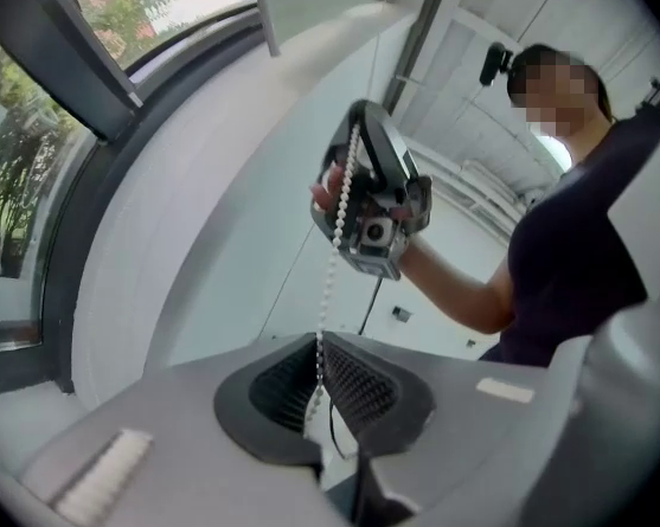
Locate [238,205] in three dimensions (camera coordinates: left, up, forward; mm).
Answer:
(130, 82, 228)

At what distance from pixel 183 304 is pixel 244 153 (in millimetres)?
229

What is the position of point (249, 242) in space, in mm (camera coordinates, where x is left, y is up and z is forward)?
(157, 40, 327)

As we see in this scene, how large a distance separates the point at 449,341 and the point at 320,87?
2507mm

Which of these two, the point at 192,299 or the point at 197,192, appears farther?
the point at 192,299

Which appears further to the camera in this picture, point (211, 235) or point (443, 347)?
point (443, 347)

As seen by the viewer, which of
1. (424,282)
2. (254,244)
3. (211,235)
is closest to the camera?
(211,235)

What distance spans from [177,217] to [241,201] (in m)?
0.090

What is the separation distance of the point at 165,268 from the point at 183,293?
0.140 feet

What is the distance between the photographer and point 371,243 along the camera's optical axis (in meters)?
0.180

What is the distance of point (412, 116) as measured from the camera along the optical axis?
1.428 metres

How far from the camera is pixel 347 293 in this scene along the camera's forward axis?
1738 mm

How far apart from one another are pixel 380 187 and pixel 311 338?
0.156 meters

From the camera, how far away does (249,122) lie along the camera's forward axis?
19.7 centimetres

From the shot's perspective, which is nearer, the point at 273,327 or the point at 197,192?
the point at 197,192

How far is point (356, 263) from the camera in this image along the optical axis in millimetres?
215

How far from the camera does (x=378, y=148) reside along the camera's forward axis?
12.9 cm

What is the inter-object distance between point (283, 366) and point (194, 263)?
201 mm

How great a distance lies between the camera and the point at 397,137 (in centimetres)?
12.9

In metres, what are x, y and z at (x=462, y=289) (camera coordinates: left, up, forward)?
(-0.217, -0.046, 0.259)

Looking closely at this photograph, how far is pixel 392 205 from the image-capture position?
186 millimetres

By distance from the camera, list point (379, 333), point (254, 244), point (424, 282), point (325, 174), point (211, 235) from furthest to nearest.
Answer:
point (379, 333)
point (254, 244)
point (424, 282)
point (211, 235)
point (325, 174)

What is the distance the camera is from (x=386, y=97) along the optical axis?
1.331 metres
